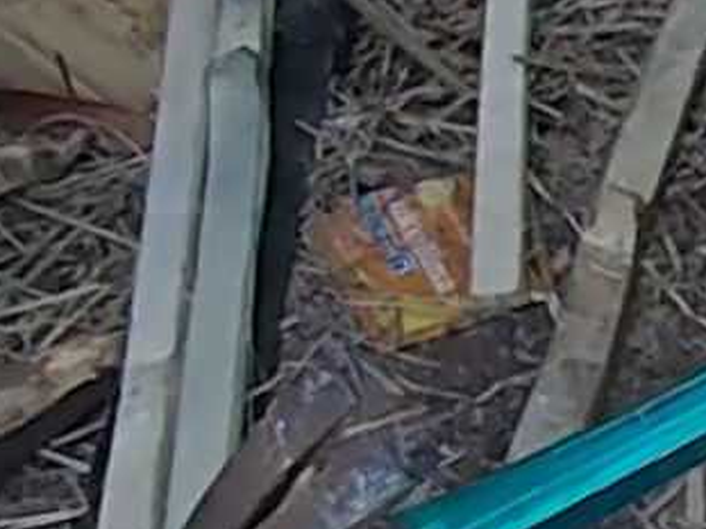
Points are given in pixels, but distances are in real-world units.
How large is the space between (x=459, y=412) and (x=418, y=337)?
33 millimetres

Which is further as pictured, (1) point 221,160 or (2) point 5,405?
(1) point 221,160

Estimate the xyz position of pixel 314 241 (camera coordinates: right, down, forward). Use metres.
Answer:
(-0.012, -0.008, 0.486)

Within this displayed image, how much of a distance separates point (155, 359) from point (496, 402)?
10.2 cm

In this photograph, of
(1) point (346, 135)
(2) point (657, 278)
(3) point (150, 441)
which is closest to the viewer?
(3) point (150, 441)

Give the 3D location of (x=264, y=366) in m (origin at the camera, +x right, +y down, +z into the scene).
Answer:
(-0.026, 0.031, 0.439)

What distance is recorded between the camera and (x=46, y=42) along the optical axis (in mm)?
535

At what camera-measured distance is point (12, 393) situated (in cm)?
41.8

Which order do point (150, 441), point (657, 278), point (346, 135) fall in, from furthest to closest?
point (346, 135)
point (657, 278)
point (150, 441)

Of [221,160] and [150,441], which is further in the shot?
[221,160]

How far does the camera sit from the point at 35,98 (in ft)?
1.795

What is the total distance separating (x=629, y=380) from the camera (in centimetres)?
42.6

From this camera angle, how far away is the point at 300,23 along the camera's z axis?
0.555m

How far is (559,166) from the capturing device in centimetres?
50.2

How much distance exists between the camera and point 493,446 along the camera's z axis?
41.6 centimetres

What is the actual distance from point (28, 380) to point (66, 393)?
0.037 feet

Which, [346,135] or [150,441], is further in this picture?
[346,135]

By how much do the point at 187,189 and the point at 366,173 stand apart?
2.59 inches

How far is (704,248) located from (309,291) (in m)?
0.132

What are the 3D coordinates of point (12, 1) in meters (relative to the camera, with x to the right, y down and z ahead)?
(-0.119, -0.094, 0.526)

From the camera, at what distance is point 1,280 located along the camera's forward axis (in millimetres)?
480

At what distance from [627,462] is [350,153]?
256 millimetres

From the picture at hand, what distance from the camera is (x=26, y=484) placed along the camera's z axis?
0.424m
